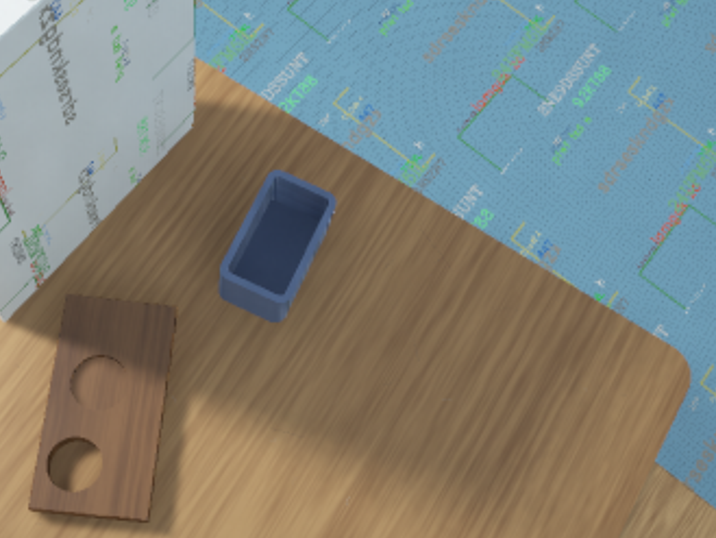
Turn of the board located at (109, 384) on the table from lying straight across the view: 86°
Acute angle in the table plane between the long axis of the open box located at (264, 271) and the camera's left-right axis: 67°
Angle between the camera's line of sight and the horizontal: 67°
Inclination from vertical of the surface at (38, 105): 0°
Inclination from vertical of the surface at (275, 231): 90°
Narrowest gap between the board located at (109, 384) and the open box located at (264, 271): 0.025 meters
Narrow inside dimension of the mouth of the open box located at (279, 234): 0.033 meters
